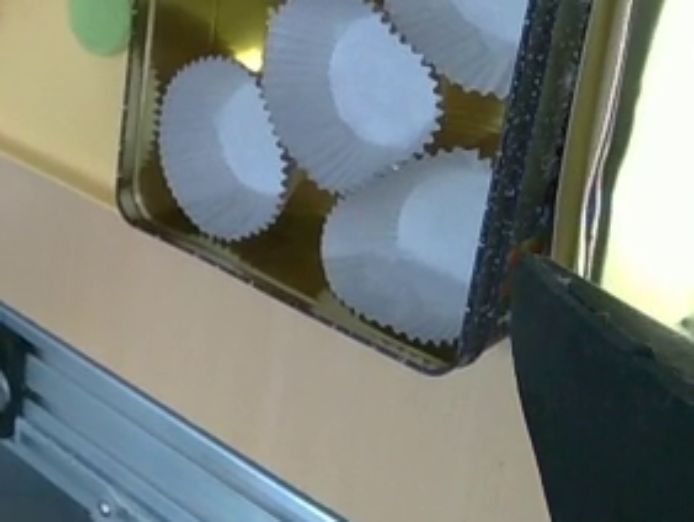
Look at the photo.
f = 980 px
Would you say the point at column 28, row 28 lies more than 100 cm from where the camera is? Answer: nope
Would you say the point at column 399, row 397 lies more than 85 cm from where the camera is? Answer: nope
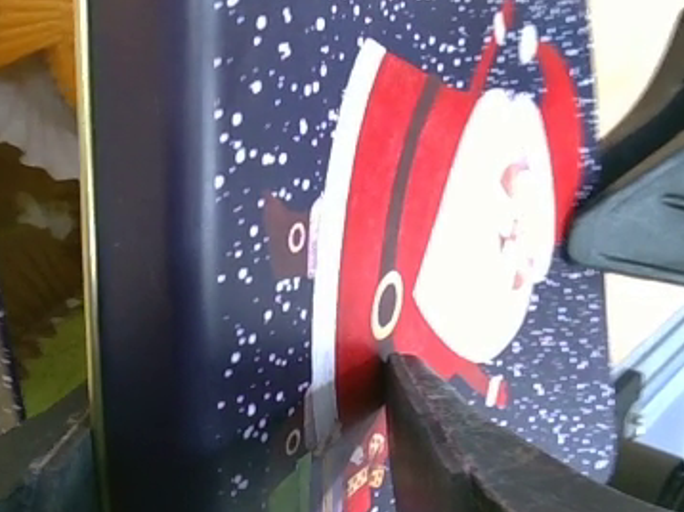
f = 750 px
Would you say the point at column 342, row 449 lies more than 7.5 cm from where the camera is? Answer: yep
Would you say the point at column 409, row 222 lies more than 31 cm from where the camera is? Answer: nope
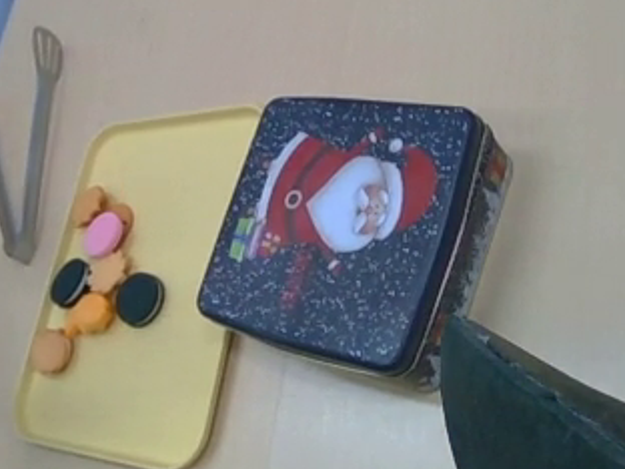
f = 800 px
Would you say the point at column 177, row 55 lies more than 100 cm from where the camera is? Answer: nope
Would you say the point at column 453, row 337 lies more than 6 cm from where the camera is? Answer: yep
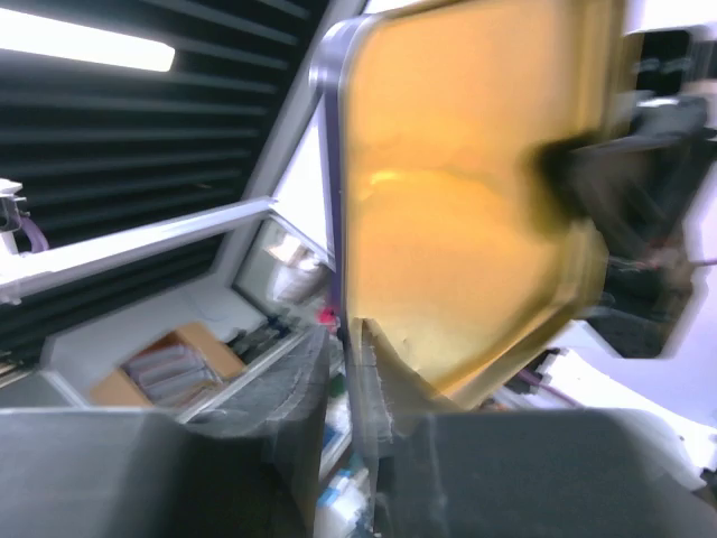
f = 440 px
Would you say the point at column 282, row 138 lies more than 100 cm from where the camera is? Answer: yep
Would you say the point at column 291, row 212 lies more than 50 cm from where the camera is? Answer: yep
